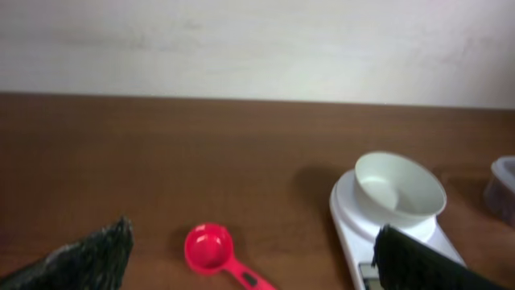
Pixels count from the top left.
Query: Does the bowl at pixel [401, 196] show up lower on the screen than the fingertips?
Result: No
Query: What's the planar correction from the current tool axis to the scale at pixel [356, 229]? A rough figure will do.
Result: Right: 14 centimeters, then down: 19 centimeters
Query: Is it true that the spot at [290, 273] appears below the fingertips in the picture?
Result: Yes
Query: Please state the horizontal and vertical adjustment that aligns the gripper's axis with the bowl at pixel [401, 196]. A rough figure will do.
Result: Right: 22 centimeters, then down: 17 centimeters
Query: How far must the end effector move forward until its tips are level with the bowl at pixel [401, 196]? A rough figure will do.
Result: 25 centimeters
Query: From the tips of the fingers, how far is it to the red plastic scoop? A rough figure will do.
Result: 27 centimeters
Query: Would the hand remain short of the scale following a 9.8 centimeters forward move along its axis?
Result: Yes
